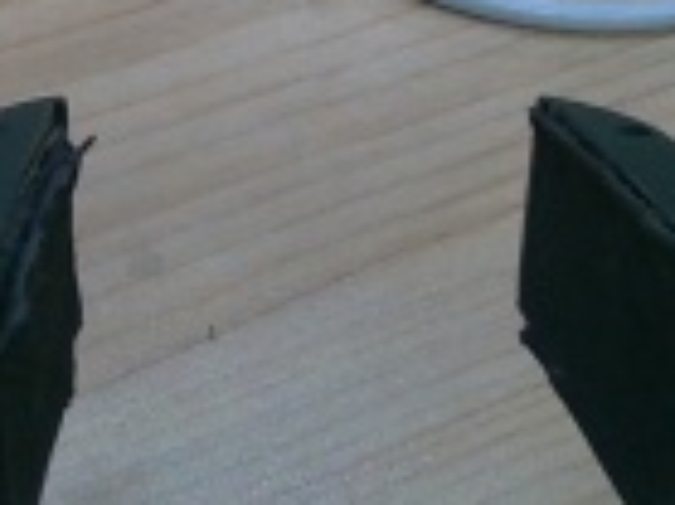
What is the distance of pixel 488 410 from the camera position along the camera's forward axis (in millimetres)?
159

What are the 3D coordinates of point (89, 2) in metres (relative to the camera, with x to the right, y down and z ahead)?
(-0.046, -0.046, 0.186)

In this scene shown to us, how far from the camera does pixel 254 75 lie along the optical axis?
0.599 feet

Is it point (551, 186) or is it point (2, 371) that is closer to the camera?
point (2, 371)

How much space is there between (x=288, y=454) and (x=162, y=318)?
2.7 cm

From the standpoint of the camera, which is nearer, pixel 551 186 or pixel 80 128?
pixel 551 186

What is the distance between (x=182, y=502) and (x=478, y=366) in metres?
0.05

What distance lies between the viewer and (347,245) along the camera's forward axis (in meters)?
0.17

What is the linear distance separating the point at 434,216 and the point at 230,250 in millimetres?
33

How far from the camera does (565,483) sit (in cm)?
15.5

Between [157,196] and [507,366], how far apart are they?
0.194 ft

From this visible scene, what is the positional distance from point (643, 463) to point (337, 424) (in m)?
0.07

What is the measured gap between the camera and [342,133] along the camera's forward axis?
17.9 cm

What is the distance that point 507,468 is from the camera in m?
0.15

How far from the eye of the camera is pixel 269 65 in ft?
0.60

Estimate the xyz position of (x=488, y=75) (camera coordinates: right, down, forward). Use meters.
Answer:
(0.026, -0.032, 0.189)

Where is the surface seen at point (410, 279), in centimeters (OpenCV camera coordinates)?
(1.1, 0.4, 16.7)

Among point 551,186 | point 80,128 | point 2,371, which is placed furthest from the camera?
point 80,128

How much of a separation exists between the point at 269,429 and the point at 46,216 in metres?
0.07

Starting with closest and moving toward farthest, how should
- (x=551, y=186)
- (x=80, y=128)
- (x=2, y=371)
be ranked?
(x=2, y=371) < (x=551, y=186) < (x=80, y=128)

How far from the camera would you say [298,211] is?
171 mm

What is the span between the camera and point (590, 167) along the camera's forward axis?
92 millimetres
